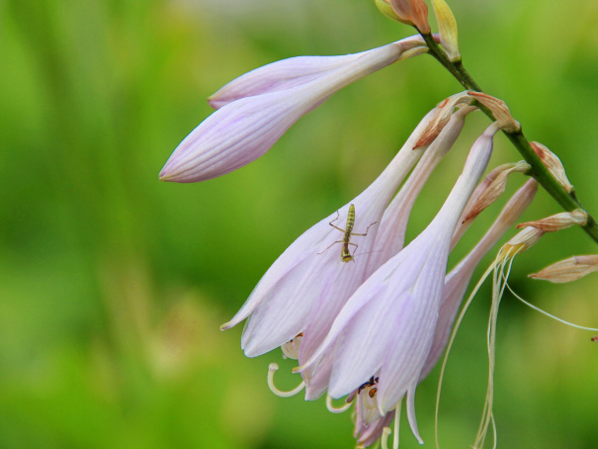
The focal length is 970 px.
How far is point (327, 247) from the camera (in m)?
0.154
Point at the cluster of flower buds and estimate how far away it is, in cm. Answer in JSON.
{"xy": [358, 247], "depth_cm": 15.8}
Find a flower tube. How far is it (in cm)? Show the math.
Position in the image: (399, 304)
Opposite edges: (345, 395), (497, 128)
Size in pixels = √((497 - 345)² + (395 - 128)²) = 307 px
Real size ≈ 4.6 cm
Depth = focal length · real size / size in pixels = 970 · 4.6 / 307 = 14.5 cm
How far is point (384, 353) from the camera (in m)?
0.142
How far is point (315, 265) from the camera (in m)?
0.153
